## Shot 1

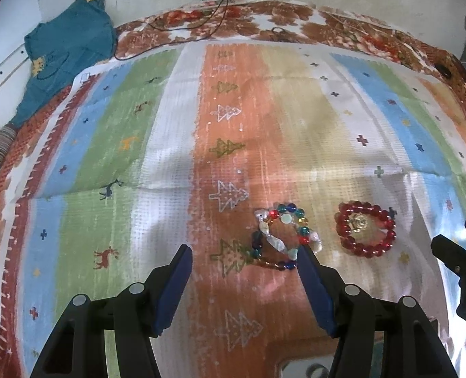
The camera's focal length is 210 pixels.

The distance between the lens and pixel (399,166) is 22 cm.
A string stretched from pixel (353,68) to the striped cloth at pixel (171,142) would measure 44 cm.
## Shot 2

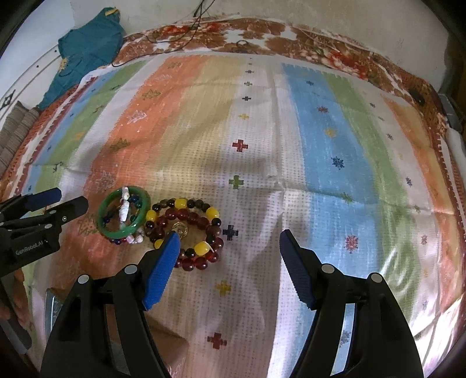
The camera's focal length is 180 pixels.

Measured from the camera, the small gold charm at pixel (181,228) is 18 cm away.
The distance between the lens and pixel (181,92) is 29 cm.
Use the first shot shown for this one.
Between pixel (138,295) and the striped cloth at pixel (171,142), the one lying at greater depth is the striped cloth at pixel (171,142).
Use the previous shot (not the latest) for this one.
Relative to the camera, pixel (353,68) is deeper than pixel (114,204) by 16 cm.
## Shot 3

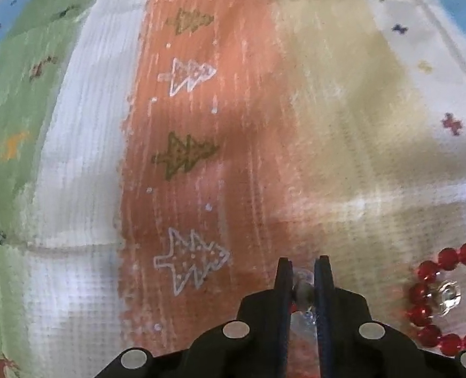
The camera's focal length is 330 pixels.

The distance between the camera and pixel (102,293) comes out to 16 cm.
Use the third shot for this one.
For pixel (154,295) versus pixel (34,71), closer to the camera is pixel (154,295).
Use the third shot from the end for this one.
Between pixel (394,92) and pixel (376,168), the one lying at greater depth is pixel (394,92).
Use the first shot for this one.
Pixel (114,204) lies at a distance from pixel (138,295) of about 18 cm.
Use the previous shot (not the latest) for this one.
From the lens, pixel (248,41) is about 43 cm away.
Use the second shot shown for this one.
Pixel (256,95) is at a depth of 28 cm.
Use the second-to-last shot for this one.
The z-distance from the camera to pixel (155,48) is 44 cm.
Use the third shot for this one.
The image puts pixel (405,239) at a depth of 17 cm.
